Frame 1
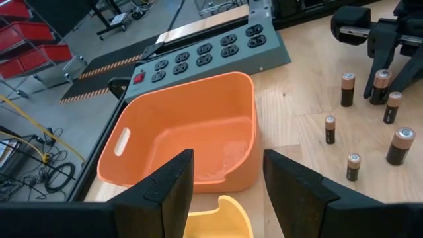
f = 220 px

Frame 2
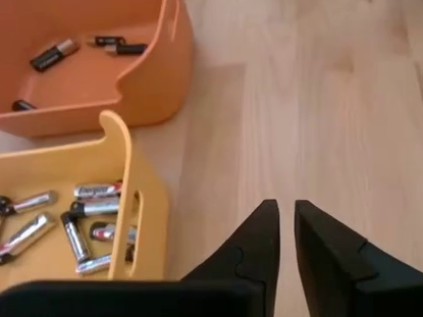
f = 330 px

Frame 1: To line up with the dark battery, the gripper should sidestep right.
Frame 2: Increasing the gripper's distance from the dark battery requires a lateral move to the right.
